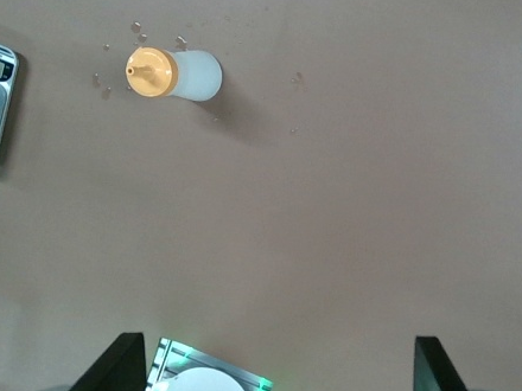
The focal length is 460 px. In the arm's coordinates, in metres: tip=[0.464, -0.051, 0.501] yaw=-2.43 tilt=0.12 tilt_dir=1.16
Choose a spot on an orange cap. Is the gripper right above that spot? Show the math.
Orange cap: at (151, 66)
Where the gripper would land: (341, 160)
Offset right in the picture ≈ -0.199 m
Offset up in the picture ≈ 0.124 m
Picture right, in the arm's axes = (cos(yaw), sin(yaw)) = (cos(-2.43), sin(-2.43)) = (-0.757, -0.653)
Picture up, in the arm's axes = (-sin(yaw), cos(yaw)) = (0.653, -0.757)
Move = offset right · picture right + offset up · picture up = -0.199 · (-0.757, -0.653) + 0.124 · (0.653, -0.757) = (0.232, 0.036) m
Goal = tip + move = (0.464, -0.051) + (0.232, 0.036) = (0.696, -0.015) m
Length of the move = √(0.232² + 0.036²) = 0.235 m
Lined up (within 0.02 m)? 0.235 ≥ 0.02, so no
